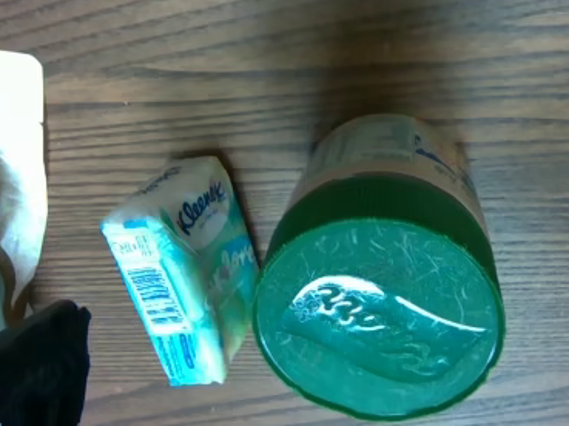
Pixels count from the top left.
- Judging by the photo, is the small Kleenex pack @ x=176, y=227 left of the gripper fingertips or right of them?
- Left
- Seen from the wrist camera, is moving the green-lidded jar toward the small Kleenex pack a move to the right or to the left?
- Left
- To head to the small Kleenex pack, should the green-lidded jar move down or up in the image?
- Up
